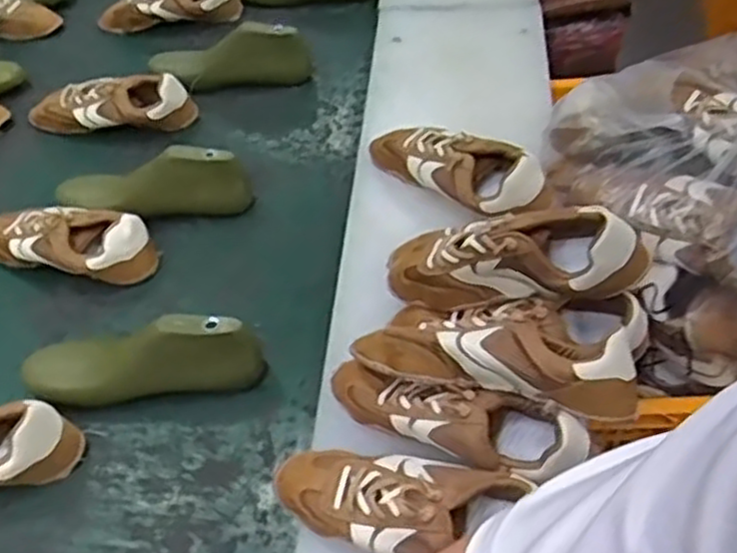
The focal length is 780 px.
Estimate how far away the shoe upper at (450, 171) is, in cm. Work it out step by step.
Opposite edges: (368, 149), (550, 190)
Actual size ~ 21.1 cm
Size in the image = sqrt((550 - 368)**2 + (190 - 149)**2) = 187 px
Distance = focal length * actual size / size in the image = 780 * 21.1 / 187 = 88.0 cm
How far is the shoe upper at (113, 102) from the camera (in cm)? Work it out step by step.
Opposite edges: (29, 112), (198, 108)
Actual size ~ 24.0 cm
Size in the image = sqrt((198 - 29)**2 + (112 - 108)**2) = 169 px
Distance = focal length * actual size / size in the image = 780 * 24.0 / 169 = 110.8 cm
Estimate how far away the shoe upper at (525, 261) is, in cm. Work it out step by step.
Opposite edges: (387, 268), (648, 251)
Actual size ~ 24.1 cm
Size in the image = sqrt((648 - 387)**2 + (268 - 251)**2) = 262 px
Distance = focal length * actual size / size in the image = 780 * 24.1 / 262 = 71.7 cm
